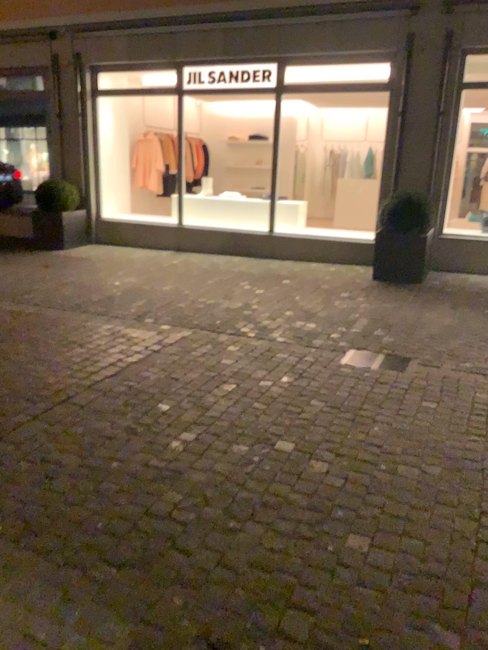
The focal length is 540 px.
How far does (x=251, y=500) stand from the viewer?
2338 millimetres

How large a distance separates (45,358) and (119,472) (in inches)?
68.0

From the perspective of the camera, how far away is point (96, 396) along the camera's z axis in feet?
11.0

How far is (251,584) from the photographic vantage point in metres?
1.89

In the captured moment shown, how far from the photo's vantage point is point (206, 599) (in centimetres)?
183

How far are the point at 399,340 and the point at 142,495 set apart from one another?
9.49 ft

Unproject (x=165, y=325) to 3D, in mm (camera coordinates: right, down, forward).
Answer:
(-693, 64, 4848)

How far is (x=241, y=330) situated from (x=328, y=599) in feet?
10.1

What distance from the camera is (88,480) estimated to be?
247 centimetres

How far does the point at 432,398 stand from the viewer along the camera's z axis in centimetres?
342

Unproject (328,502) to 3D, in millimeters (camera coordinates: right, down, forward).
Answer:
(363, 792, 2328)

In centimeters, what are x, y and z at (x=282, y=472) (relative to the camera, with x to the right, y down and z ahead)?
(18, 72, 255)

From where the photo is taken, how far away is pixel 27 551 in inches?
79.8

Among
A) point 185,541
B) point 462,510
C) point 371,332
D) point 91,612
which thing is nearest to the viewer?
point 91,612

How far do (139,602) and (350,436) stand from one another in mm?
1457

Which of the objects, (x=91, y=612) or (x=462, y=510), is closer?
(x=91, y=612)

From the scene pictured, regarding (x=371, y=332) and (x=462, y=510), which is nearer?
(x=462, y=510)

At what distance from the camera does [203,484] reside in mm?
2439

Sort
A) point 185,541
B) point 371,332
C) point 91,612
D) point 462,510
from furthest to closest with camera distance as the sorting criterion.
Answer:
1. point 371,332
2. point 462,510
3. point 185,541
4. point 91,612

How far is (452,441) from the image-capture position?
285 cm

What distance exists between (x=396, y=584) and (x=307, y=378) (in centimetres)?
189

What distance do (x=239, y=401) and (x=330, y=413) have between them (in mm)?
558

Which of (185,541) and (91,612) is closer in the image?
(91,612)
